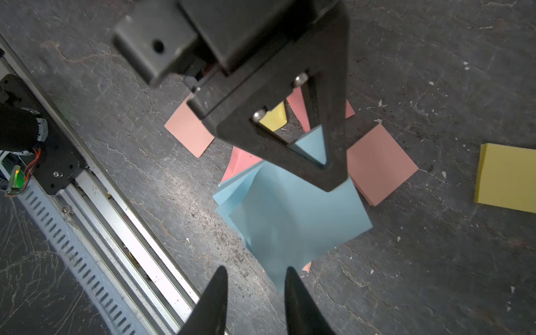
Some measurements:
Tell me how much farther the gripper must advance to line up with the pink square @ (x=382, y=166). Around 176 mm forward.
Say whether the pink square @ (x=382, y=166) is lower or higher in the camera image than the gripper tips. The pink square @ (x=382, y=166) is higher in the camera image.
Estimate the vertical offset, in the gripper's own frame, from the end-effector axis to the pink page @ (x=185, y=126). I'd say 11 mm up.
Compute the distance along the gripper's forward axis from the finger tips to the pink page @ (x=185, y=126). Estimated 225 mm.
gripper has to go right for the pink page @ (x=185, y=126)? Nope
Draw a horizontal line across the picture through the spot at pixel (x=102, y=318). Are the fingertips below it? Nope.
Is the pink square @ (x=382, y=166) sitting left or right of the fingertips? Right, that's it.
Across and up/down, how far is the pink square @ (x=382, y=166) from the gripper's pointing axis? Go 173 mm right and 29 mm down.
